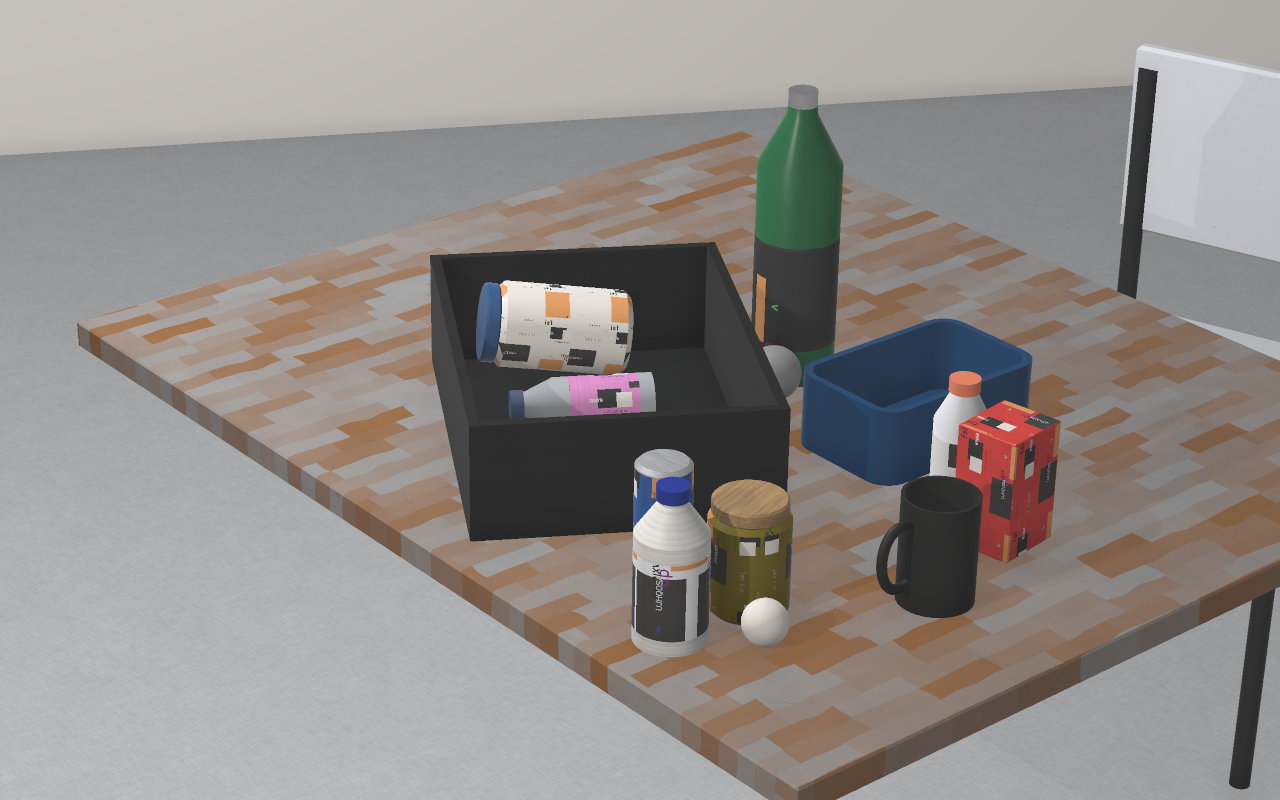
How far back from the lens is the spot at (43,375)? It's 494 centimetres away.
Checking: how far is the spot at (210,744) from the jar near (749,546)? Somewhere around 159 centimetres.
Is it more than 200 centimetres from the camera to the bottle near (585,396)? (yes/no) Yes.
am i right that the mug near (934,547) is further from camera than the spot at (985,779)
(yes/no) No.
